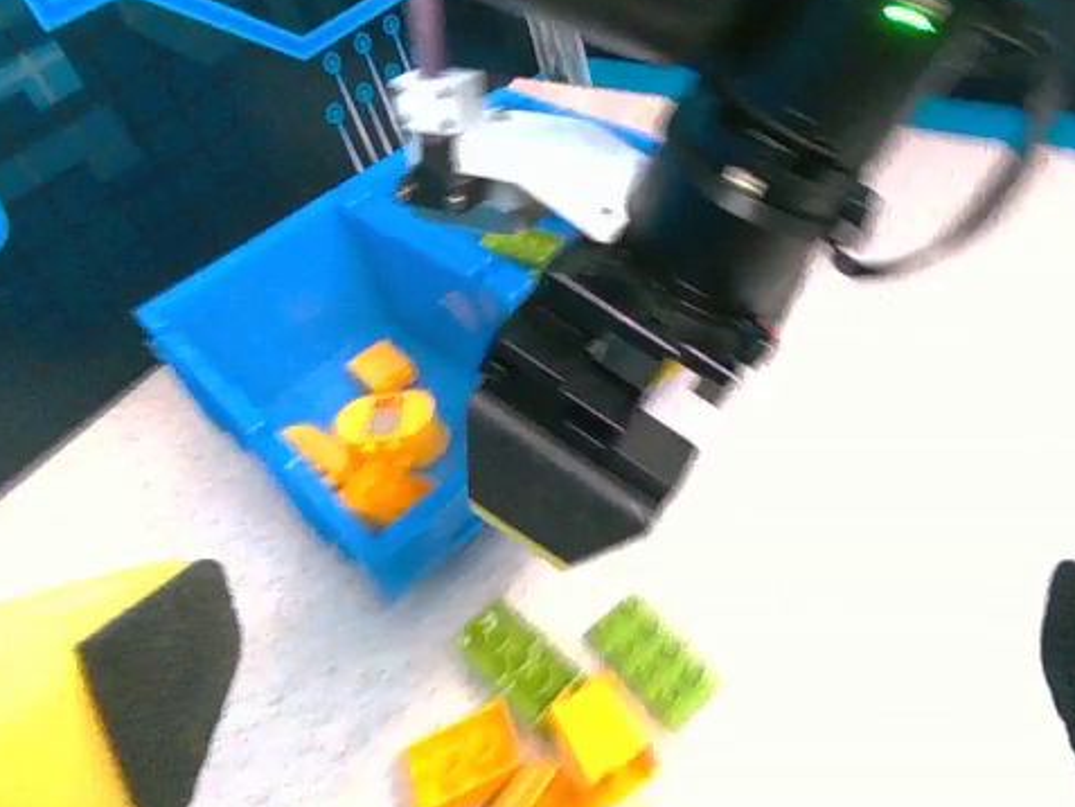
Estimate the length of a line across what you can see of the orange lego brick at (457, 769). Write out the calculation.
Physical span ≈ 5.0 cm
Edges: (411, 794), (516, 738)
Apparent span = √((516 - 411)² + (794 - 738)²) = 119 px
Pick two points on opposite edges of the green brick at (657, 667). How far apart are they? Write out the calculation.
Physical span ≈ 6.3 cm
Edges: (607, 617), (699, 710)
Apparent span = √((699 - 607)² + (710 - 617)²) = 131 px
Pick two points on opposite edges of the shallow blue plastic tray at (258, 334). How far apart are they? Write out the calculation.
Physical span ≈ 16.7 cm
Edges: (265, 462), (488, 252)
Apparent span = √((488 - 265)² + (462 - 252)²) = 306 px
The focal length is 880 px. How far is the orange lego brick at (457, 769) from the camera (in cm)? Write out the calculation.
Depth = focal length · physical span / apparent span = 880 · 5.0 / 119 = 37.0 cm
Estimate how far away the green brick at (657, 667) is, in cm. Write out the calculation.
Depth = focal length · physical span / apparent span = 880 · 6.3 / 131 = 42.3 cm
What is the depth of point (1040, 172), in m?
0.66
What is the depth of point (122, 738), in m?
0.07
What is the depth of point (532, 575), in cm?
47.3
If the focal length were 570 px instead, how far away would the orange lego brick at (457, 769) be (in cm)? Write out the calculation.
Depth = focal length · physical span / apparent span = 570 · 5.0 / 119 = 23.9 cm
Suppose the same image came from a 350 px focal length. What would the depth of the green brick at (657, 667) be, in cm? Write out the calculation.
Depth = focal length · physical span / apparent span = 350 · 6.3 / 131 = 16.8 cm
